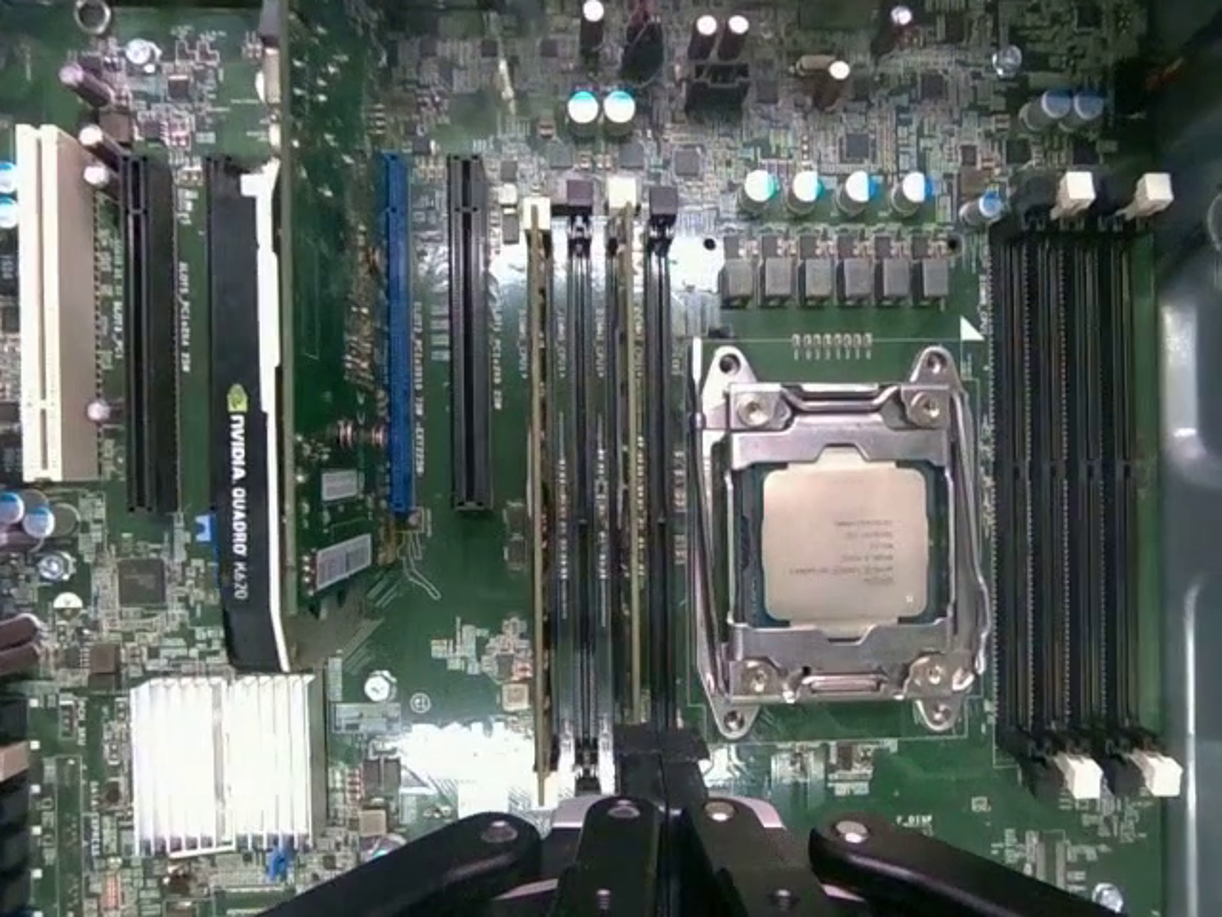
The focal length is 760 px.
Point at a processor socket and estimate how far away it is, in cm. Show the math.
Location: (841, 545)
Edges: (696, 539), (981, 531)
Size in pixels = sqrt((981 - 696)**2 + (539 - 531)**2) = 285 px
Actual size ~ 7.5 cm
Depth = focal length * actual size / size in pixels = 760 * 7.5 / 285 = 20.0 cm
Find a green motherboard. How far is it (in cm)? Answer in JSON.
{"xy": [384, 726], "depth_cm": 19.8}
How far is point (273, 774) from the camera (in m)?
0.19
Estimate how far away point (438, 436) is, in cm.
19.9
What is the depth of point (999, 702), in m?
0.20
